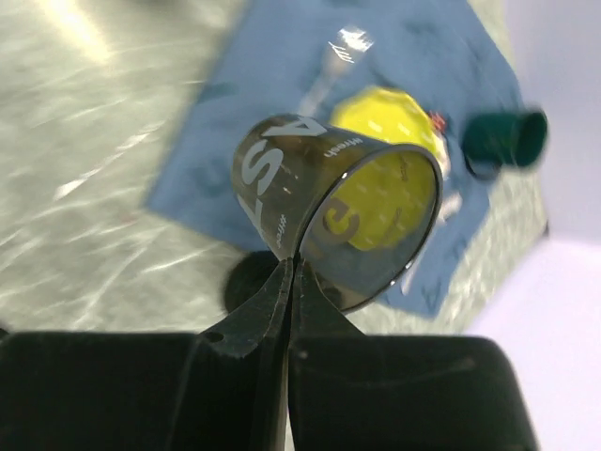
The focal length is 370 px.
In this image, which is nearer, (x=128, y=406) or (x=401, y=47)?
(x=128, y=406)

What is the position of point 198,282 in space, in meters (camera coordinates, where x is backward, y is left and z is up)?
(-0.385, 0.114, -0.062)

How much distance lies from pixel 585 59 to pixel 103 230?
2.121 feet

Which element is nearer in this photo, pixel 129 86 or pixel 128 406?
pixel 128 406

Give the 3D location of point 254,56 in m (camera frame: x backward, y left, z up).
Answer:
(-0.350, 0.050, 0.158)

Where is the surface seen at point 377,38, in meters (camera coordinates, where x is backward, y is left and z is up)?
(-0.423, -0.080, 0.212)

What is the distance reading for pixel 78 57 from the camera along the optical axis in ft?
0.946

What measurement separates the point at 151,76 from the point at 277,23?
131 mm

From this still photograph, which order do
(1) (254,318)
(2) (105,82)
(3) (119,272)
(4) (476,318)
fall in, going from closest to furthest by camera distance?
(1) (254,318) < (2) (105,82) < (3) (119,272) < (4) (476,318)

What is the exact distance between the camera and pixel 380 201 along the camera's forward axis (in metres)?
0.195

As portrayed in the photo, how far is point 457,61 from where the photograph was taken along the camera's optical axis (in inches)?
19.82

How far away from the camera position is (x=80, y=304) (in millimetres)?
330

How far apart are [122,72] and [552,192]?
2.451 ft

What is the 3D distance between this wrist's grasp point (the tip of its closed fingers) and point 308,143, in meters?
0.058

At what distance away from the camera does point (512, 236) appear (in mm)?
702

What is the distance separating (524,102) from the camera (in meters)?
0.616

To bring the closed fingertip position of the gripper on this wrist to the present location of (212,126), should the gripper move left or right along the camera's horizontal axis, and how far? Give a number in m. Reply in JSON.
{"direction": "left", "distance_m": 0.083}

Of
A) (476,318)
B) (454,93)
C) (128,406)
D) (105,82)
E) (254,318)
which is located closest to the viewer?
(128,406)

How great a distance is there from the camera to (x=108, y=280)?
338mm

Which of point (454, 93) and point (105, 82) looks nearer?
point (105, 82)

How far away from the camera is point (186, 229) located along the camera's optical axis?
0.365 meters

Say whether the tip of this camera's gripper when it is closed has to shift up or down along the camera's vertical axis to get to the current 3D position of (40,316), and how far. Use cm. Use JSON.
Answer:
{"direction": "down", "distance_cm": 6.2}

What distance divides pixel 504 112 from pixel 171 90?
44.1 cm

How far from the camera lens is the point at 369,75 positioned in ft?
1.412

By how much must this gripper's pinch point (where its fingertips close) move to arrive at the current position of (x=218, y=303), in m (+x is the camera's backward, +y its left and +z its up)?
(-0.254, 0.092, -0.068)

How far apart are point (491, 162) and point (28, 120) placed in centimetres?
53.9

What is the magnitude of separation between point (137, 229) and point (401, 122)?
333mm
